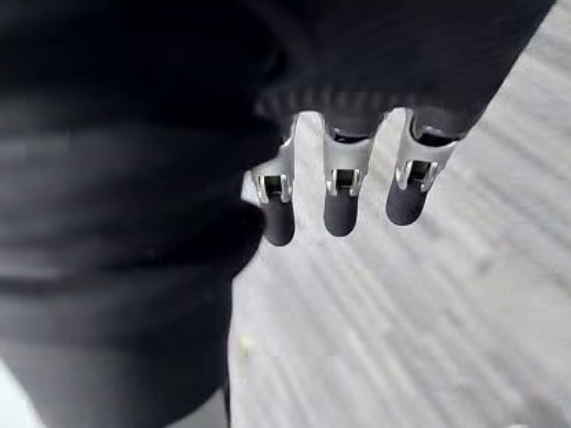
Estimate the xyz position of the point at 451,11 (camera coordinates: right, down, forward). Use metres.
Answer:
(0.023, -0.028, 0.059)

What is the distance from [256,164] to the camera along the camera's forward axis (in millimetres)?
63

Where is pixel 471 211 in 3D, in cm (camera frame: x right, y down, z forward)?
(34.7, -0.5, 75.3)

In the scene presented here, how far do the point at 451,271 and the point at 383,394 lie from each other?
14.06 inches

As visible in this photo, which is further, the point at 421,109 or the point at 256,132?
the point at 421,109

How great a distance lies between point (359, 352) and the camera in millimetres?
1006

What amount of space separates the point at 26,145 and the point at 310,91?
1.60 inches

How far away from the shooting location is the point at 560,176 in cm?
61.7

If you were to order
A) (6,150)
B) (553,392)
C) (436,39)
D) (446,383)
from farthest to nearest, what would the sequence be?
(446,383), (553,392), (436,39), (6,150)

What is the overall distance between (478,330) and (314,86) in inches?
30.30

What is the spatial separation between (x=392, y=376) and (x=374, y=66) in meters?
0.95

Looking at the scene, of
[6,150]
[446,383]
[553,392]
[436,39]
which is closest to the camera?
[6,150]

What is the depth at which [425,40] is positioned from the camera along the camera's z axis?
0.06 metres

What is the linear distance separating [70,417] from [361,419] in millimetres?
1073

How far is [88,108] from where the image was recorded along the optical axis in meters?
0.04

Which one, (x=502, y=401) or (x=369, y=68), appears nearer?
(x=369, y=68)

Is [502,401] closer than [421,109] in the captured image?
No

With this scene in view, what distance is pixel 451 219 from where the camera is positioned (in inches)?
31.13

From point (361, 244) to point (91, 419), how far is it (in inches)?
39.30

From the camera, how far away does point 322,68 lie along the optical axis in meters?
0.07

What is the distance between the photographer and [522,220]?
66.3 centimetres

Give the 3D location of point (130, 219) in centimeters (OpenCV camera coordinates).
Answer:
(-1.7, 0.1, 4.8)

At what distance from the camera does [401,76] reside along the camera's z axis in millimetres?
70
